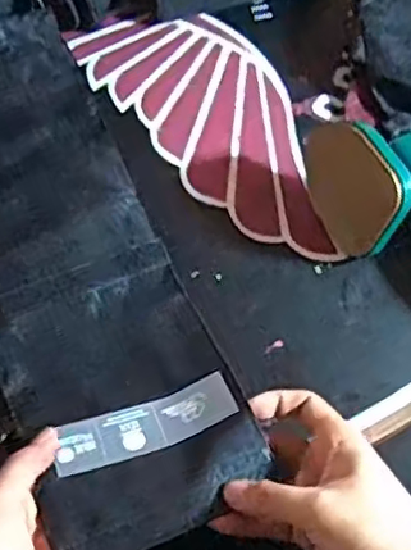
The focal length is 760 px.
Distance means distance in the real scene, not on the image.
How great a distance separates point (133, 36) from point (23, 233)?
0.226 meters

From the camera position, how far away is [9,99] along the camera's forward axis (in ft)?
2.004

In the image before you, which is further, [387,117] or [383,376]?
[387,117]

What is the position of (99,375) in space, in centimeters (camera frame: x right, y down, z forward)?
(-7.1, 6.6, 49.9)

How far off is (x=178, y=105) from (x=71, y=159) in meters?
0.108

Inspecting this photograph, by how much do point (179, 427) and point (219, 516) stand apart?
62 mm

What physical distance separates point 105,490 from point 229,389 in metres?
0.099

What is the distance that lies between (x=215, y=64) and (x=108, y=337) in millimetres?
284

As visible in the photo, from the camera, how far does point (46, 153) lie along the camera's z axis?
1.938 ft

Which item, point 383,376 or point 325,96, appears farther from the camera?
point 325,96

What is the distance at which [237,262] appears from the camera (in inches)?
22.18

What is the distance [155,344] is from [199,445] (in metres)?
0.087

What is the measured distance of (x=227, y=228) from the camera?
22.85 inches

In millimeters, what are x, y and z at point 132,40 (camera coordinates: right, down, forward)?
(-63, -200, 679)

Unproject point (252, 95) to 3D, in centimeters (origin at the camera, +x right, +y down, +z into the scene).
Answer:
(4.0, -14.9, 65.3)

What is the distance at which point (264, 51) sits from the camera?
68.9 centimetres

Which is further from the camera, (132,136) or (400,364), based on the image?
(132,136)

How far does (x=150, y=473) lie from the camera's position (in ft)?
1.457

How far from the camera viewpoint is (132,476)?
44.4cm

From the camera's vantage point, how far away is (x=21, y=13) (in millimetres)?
647

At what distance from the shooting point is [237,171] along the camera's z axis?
60.9cm
